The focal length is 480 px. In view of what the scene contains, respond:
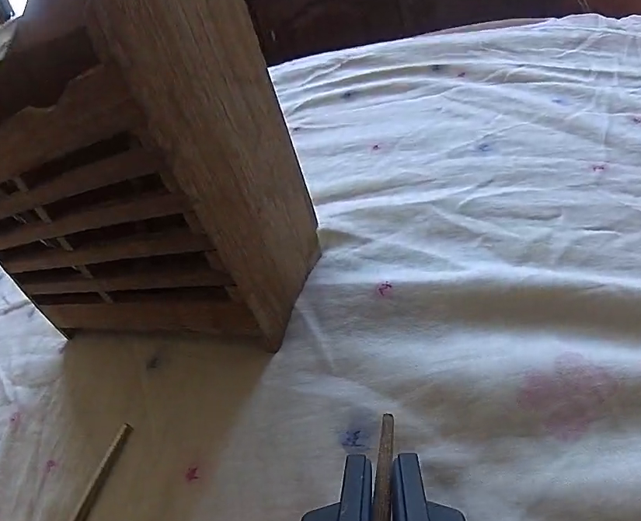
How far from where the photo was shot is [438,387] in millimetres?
141

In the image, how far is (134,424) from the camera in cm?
17.0

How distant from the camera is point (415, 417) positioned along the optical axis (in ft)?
0.445

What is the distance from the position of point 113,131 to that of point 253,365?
3.82 inches

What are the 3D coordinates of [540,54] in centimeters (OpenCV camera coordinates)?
(16.3, -16.9, 32.2)

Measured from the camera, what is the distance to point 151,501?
142 mm

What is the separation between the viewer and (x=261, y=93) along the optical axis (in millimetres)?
162

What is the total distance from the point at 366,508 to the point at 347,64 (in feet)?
1.247

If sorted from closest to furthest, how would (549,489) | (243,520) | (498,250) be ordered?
(549,489) < (243,520) < (498,250)

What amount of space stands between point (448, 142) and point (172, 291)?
0.539 ft

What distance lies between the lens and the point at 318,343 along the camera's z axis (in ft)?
0.562

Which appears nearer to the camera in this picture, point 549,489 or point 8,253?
point 549,489

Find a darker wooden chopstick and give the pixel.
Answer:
(385,442)

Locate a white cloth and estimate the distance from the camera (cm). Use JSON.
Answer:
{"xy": [599, 278], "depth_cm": 15.0}

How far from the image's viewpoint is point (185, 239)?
148 mm

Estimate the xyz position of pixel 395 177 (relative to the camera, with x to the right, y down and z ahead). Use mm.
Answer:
(37, -42, 239)

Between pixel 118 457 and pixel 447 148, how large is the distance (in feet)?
0.708

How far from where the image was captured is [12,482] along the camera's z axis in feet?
0.552

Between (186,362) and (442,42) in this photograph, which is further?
(442,42)
